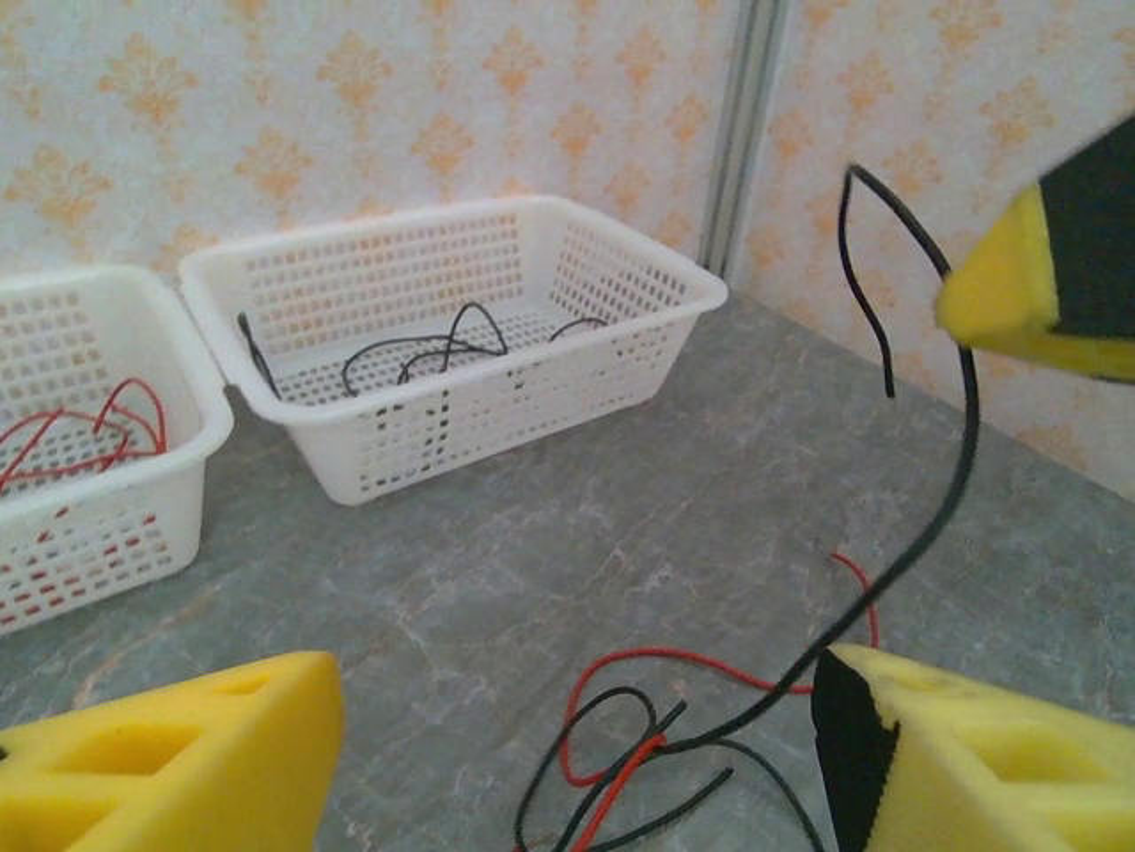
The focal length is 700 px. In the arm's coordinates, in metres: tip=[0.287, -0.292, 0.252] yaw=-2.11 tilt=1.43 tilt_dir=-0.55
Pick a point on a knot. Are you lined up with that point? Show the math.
Knot: pixel (648, 748)
Spot straight below the gripper: below the picture
Gap right in the picture: about 0.056 m
Gap up in the picture: about 0.132 m
Picture right, in the arm's axes = (cos(yaw), sin(yaw)) = (cos(-2.11), sin(-2.11)) = (-0.513, -0.858)
Picture up, in the arm's axes = (-sin(yaw), cos(yaw)) = (0.858, -0.513)
Move = gap right * picture right + gap up * picture up = 0.056 * (-0.513, -0.858) + 0.132 * (0.858, -0.513) = (0.085, -0.116) m
Goal = tip + move = (0.287, -0.292) + (0.085, -0.116) = (0.372, -0.408) m
Length of the move = sqrt(0.085^2 + (-0.116)^2) = 0.144 m
Lined up (within 0.02 m)? 0.144 >= 0.02, so no
